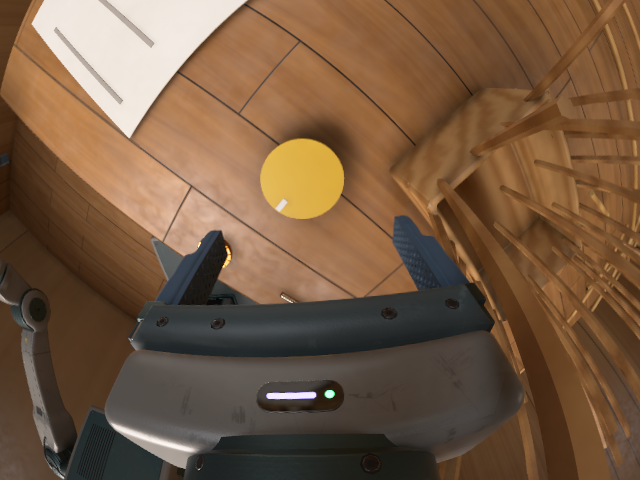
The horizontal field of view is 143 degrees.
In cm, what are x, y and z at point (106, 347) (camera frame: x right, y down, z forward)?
(-139.0, 70.0, 116.1)

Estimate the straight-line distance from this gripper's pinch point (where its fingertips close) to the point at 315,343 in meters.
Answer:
0.105

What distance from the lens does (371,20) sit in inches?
9.08

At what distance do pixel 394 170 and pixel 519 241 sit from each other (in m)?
0.175

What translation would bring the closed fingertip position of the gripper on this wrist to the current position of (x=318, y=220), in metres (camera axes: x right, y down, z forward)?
(0.005, -0.025, 0.199)

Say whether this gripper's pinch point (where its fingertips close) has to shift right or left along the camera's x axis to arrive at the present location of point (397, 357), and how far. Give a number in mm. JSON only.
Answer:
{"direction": "right", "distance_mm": 26}

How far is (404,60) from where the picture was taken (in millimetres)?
258

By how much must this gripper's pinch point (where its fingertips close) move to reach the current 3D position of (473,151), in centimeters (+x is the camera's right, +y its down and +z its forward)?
(15.0, -8.0, 3.6)

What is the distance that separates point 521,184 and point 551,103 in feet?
1.213

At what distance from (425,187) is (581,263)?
32.3 centimetres

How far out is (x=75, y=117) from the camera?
0.244 meters

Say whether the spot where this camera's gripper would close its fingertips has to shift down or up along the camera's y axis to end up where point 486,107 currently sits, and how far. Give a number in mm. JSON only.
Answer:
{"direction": "up", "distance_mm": 155}

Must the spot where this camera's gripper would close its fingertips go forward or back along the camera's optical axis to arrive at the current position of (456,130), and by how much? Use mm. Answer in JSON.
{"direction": "forward", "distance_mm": 91}

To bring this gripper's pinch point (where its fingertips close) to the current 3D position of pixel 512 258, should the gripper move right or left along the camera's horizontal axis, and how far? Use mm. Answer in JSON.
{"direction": "right", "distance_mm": 354}

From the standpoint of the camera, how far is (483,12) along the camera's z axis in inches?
8.25

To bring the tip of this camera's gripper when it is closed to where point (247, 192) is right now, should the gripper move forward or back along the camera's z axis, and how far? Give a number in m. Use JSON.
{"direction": "forward", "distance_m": 0.173}

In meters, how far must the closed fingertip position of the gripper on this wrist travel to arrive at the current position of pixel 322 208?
0.152

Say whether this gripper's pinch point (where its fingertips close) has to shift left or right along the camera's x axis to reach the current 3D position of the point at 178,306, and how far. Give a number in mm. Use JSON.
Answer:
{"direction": "left", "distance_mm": 41}

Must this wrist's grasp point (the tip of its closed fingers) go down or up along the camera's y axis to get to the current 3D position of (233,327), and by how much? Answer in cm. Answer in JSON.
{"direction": "down", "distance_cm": 2.8}

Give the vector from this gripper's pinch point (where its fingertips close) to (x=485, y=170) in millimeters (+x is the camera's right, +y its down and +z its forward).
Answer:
(258, -103, 160)
